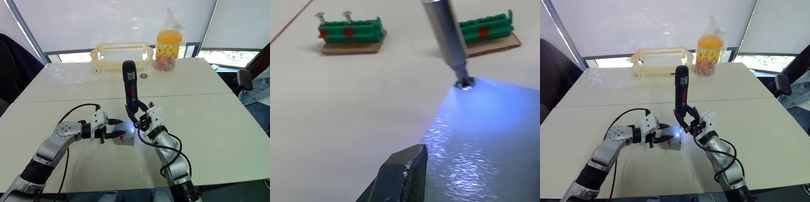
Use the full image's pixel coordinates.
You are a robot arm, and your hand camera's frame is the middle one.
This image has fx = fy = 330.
Operator: Depth to pixel (487, 176), please.
Robot: 9.9 cm
Operator: Can you tell if pixel (324, 51) is closer to the camera than pixel (462, 42)? (yes/no)
Robot: No
Operator: Depth estimate for pixel (516, 104), please.
Robot: 11.8 cm
Operator: Please tell me the depth of pixel (360, 30) as seen from the camera.
Robot: 24.7 cm
Operator: I want to know how far pixel (324, 51) is from pixel (489, 52).
Robot: 12.6 cm
Operator: I want to know how far pixel (520, 138) is from the camera.
Robot: 10.6 cm
